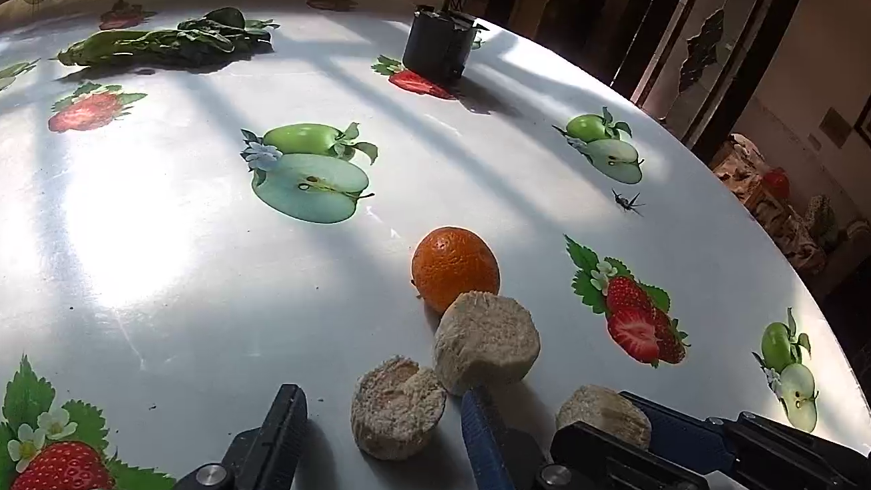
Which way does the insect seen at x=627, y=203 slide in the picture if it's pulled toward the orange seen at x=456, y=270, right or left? left
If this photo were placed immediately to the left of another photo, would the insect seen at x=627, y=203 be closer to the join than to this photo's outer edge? yes
